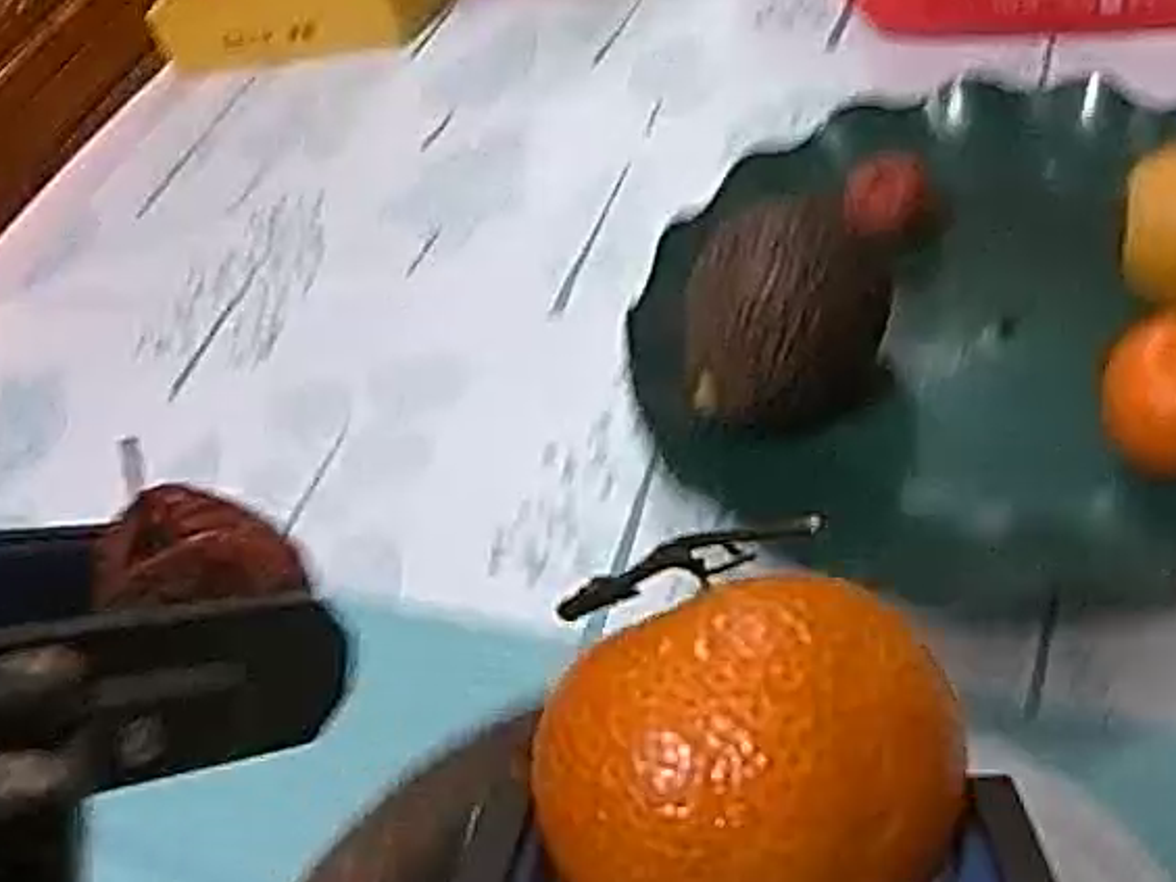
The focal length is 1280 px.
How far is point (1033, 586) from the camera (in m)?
0.323
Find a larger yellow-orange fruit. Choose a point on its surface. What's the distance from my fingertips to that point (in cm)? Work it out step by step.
Where the fingertips would meet: pixel (760, 828), depth ≈ 12.9 cm
Larger yellow-orange fruit: pixel (749, 770), depth ≈ 10.2 cm
Ahead = object depth − fingertip depth = 10.2 − 12.9 = -2.7 cm
Right of the fingertips ≈ -0.1 cm
Down from the fingertips ≈ -1.3 cm
Distance = √(ahead² + right² + down²) = √((-2.7)² + (-0.1)² + (-1.3)²) = 3.0 cm
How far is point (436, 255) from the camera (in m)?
0.507
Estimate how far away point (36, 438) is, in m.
0.486
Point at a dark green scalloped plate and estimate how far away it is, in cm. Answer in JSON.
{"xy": [981, 486], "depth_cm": 36.6}
